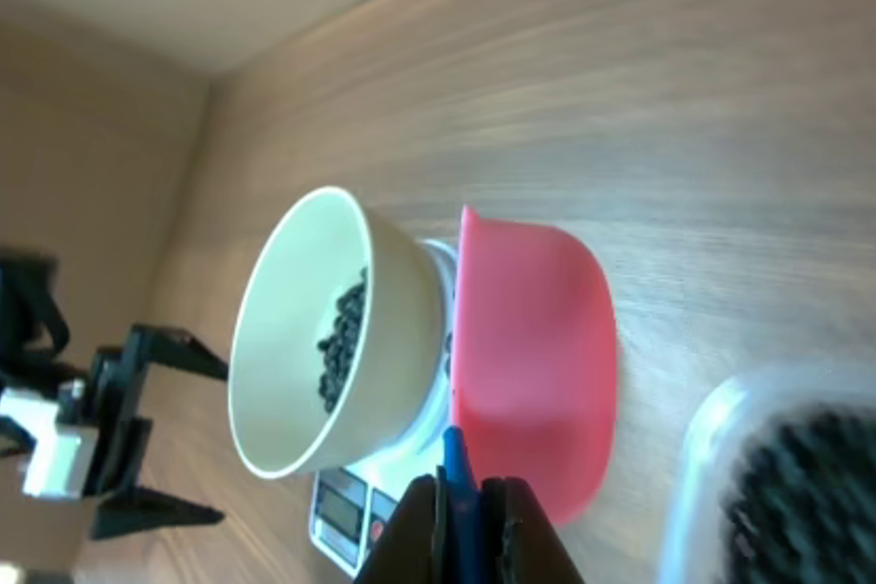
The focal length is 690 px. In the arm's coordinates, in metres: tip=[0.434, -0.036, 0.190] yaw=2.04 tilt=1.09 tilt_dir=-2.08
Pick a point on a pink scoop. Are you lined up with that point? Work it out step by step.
Pink scoop: at (530, 362)
Going straight down, the gripper lands at: (869, 527)
Gap right in the picture ≈ -0.011 m
Gap up in the picture ≈ 0.027 m
Picture right, in the arm's axes = (cos(yaw), sin(yaw)) = (cos(2.04), sin(2.04)) = (-0.452, 0.892)
Picture up, in the arm's axes = (-sin(yaw), cos(yaw)) = (-0.892, -0.452)
Move = gap right × picture right + gap up × picture up = -0.011 × (-0.452, 0.892) + 0.027 × (-0.892, -0.452) = (-0.019, -0.022) m
New position = tip + move = (0.434, -0.036) + (-0.019, -0.022) = (0.415, -0.058) m
Distance to move = √((-0.019)² + (-0.022)²) = 0.029 m
Lined up (within 0.02 m)? 0.029 ≥ 0.02, so no
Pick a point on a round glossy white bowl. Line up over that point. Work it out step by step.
Round glossy white bowl: at (333, 240)
Going straight down, the gripper lands at: (869, 527)
Gap right in the picture ≈ -0.290 m
Gap up in the picture ≈ 0.180 m
Picture right, in the arm's axes = (cos(yaw), sin(yaw)) = (cos(2.04), sin(2.04)) = (-0.452, 0.892)
Picture up, in the arm's axes = (-sin(yaw), cos(yaw)) = (-0.892, -0.452)
Move = gap right × picture right + gap up × picture up = -0.290 × (-0.452, 0.892) + 0.180 × (-0.892, -0.452) = (-0.029, -0.340) m
New position = tip + move = (0.434, -0.036) + (-0.029, -0.340) = (0.405, -0.376) m
Distance to move = √((-0.029)² + (-0.340)²) = 0.341 m
Lined up before moving (within 0.02 m)? 0.341 ≥ 0.02, so no
